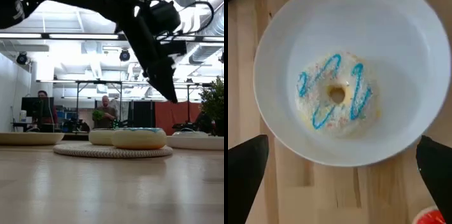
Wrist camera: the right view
Along where the gripper points, the separation between its tips and the white plate at (x=427, y=90) is 83 mm.
In this image, the white plate at (x=427, y=90) sits on the gripper's right.
